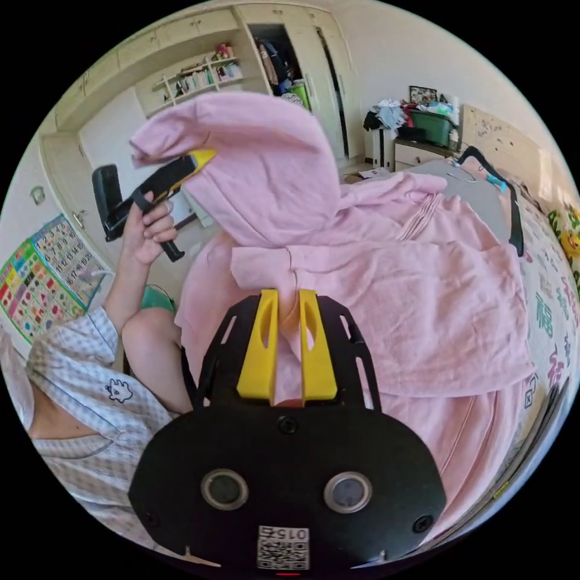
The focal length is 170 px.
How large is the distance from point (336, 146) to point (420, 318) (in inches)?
98.55

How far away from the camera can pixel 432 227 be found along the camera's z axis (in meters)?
0.246

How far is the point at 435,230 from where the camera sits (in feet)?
0.789

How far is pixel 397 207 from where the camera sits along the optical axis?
11.40 inches

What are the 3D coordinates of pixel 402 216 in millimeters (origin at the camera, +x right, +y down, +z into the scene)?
(225, -153, 274)

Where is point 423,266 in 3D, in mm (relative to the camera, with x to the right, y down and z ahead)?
(194, -41, 199)

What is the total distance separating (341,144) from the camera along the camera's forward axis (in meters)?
1.670

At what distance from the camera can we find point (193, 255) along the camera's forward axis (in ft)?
4.946

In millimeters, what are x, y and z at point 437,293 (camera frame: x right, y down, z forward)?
(196, -1, 176)

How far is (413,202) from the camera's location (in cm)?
29.7

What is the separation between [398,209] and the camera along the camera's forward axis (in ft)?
0.936

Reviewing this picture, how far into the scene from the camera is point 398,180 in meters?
0.299

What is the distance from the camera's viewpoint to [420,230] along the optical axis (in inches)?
9.76

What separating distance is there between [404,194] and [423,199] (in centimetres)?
5.6
